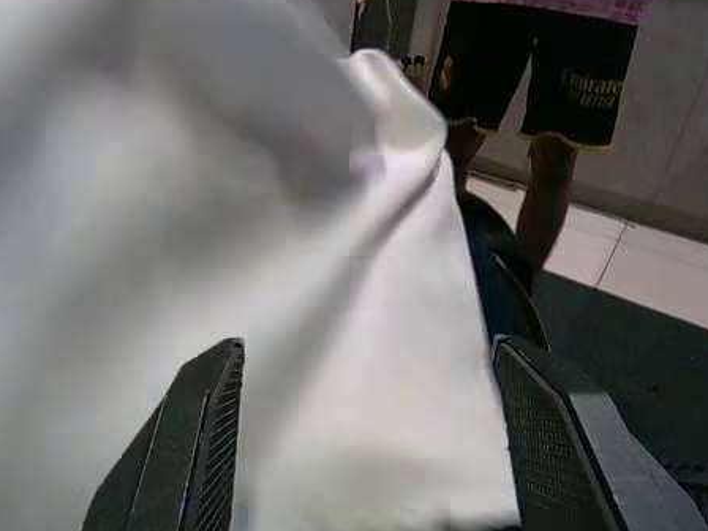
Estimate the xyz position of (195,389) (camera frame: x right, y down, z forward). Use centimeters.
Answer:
(-2.2, 1.7, 8.9)

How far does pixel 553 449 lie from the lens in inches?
3.43

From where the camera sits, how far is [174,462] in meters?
0.076

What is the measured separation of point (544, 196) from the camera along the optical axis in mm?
1157

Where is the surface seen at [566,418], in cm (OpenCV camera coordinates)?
(2.7, 2.0, 8.4)

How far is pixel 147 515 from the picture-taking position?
0.228 ft

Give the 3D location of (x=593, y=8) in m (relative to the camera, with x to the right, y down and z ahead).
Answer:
(0.366, -0.395, 1.022)

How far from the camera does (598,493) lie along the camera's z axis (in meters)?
0.075

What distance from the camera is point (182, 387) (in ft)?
0.290

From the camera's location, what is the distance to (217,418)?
8.5cm

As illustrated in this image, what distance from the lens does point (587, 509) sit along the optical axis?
0.077 metres

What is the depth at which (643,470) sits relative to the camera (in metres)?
0.078
